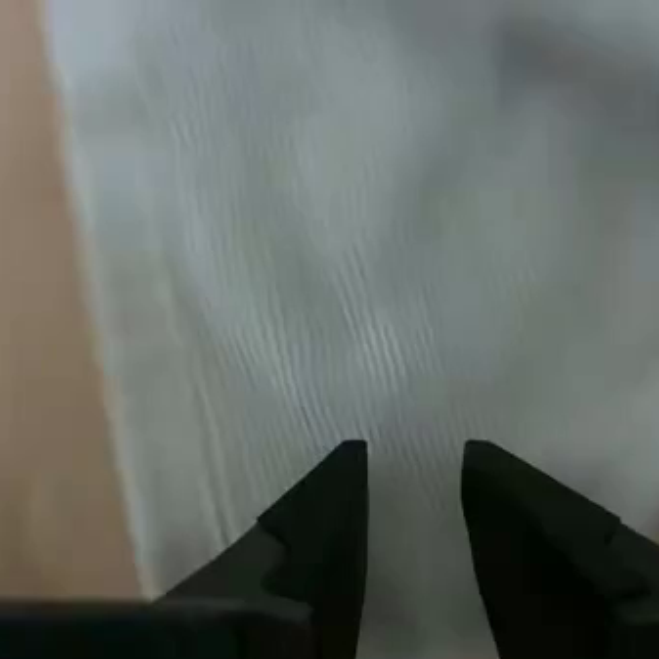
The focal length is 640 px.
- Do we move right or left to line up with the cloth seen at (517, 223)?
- right
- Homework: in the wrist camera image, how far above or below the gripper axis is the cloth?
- 3.8 centimetres up
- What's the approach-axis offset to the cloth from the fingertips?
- 2.5 centimetres
